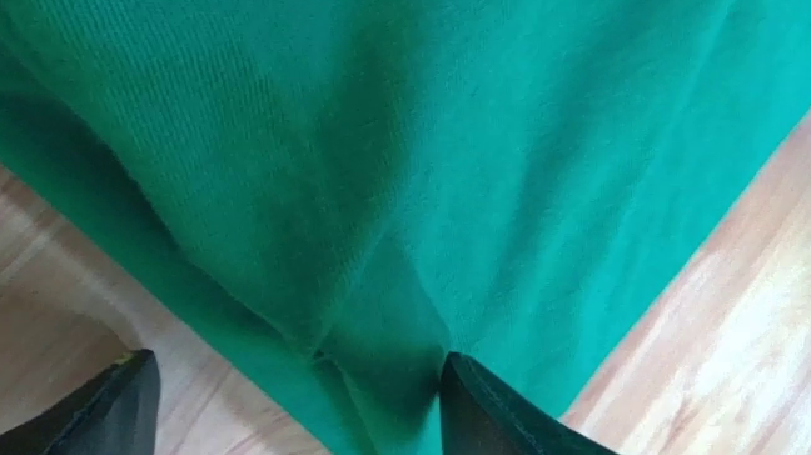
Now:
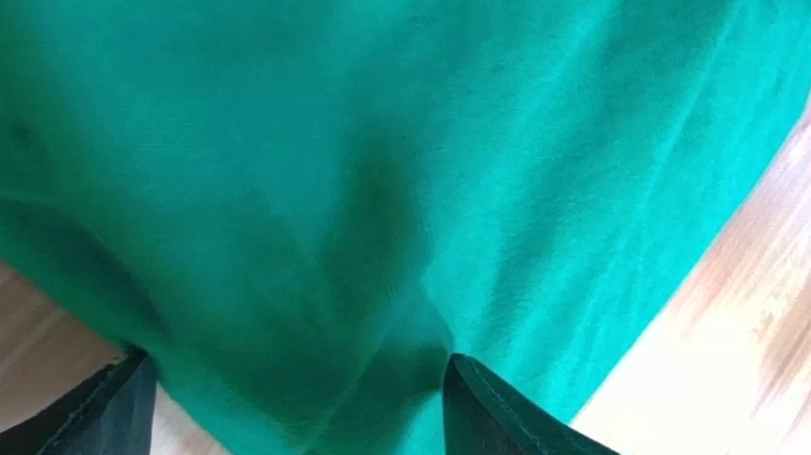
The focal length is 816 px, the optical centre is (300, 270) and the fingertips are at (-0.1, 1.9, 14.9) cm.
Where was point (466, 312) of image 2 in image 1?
[489, 219]
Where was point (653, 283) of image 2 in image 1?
[700, 203]
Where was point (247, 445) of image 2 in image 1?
[263, 368]
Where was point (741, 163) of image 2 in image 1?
[797, 71]
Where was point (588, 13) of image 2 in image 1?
out of view
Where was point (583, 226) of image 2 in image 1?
[616, 126]
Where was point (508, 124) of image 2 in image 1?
out of view
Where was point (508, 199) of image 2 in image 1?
[533, 96]
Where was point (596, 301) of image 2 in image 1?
[633, 215]
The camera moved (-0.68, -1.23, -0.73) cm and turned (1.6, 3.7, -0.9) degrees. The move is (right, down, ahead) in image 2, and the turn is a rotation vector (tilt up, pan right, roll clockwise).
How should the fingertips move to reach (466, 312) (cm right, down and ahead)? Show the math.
Same point in image 1: (489, 219)
Lens distortion: small
Corrected for the turn = (489, 219) rotated by (-1.6, -3.7, 0.9) degrees = (435, 245)
Shift in y = 245 - 312 = -67 px
Pixels from centre = 245 - 270 = -25 px
Depth = (focal length · move down - pixels from centre · move ahead) / shift = (816 · (-1.23) - (-25) · (-0.73)) / (-67) = (-1003.68 - 18.25) / (-67) = -1021.93 / (-67) = 15.3 cm
Right of the camera = (x - centre x) · depth / focal length = (466 - 300) · 15.3 / 816 = 3.1 cm
Down from the camera = (y - centre y) · depth / focal length = (312 - 270) · 15.3 / 816 = 0.8 cm
From the fingertips = (right, down, depth) - fingertips = (3.1, 0.8, 15.3) - (-0.1, 1.9, 14.9) = (3.2, -1.1, 0.4) cm
Is that point where the fingertips would close? maybe
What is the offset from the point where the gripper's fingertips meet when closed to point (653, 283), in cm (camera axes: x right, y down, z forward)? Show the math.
Same point in image 1: (700, 203)
Lens distortion: small
Corrected for the turn = (700, 203) rotated by (-1.6, -3.7, 0.9) degrees = (637, 233)
Shift in y = 233 - 283 = -50 px
Pixels from centre = 233 - 270 = -37 px
Depth = (focal length · move down - pixels from centre · move ahead) / shift = (816 · (-1.23) - (-37) · (-0.73)) / (-50) = (-1003.68 - 27.01) / (-50) = -1030.69 / (-50) = 20.6 cm
Right of the camera = (x - centre x) · depth / focal length = (653 - 300) · 20.6 / 816 = 8.9 cm
Down from the camera = (y - centre y) · depth / focal length = (283 - 270) · 20.6 / 816 = 0.3 cm
From the fingertips = (right, down, depth) - fingertips = (8.9, 0.3, 20.6) - (-0.1, 1.9, 14.9) = (9.0, -1.6, 5.7) cm
Is that point where the fingertips would close? no
